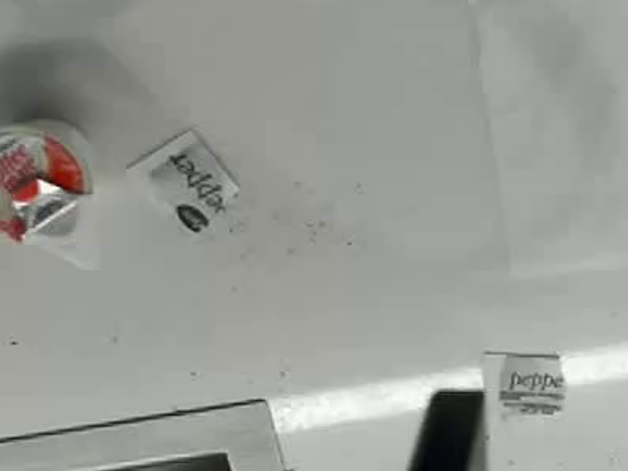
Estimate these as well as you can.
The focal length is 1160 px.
Tell me the distance from the viewpoint to the spot at pixel (288,425).
413mm.

Report the depth value at the spot at pixel (302,173).
382mm.

Give the depth of the spot at pixel (48,84) relative to the camera.
381mm.

Along the viewing direction, how far away is the spot at pixel (192,174)?
386mm.

Give the depth of the spot at pixel (345,184) relative to the camera.
382mm.

Looking at this photo, what's the depth of the spot at pixel (141,264)?
398mm.

Please determine how far apart the spot at pixel (48,84) and the spot at pixel (288,425) are.
135mm.

